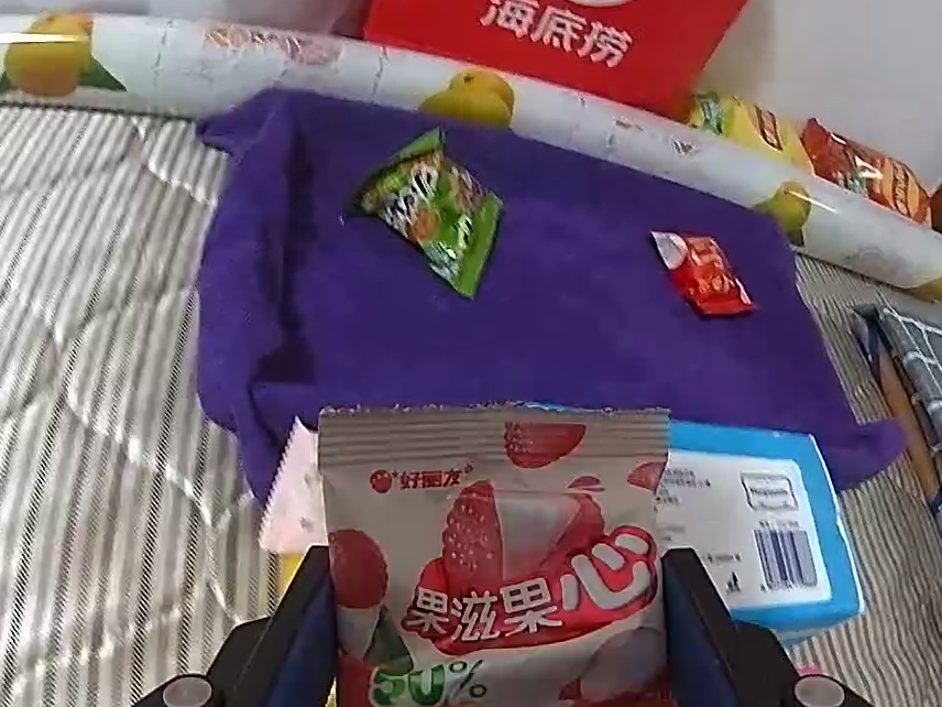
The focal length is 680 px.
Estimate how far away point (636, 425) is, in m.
0.118
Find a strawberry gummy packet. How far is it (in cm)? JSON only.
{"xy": [491, 541], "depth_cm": 10.7}
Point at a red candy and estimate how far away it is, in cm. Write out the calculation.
Pixel: (699, 268)
Edge pixels: (679, 234), (726, 315)
Span in pixels = sqrt((726 - 679)^2 + (315 - 234)^2) = 94 px
Physical span ≈ 5.9 cm
Distance = focal length * physical span / span in pixels = 680 * 5.9 / 94 = 42.7 cm
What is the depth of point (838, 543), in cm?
26.2
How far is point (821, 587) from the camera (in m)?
0.244
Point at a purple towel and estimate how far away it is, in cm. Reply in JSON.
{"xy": [320, 307], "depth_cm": 30.0}
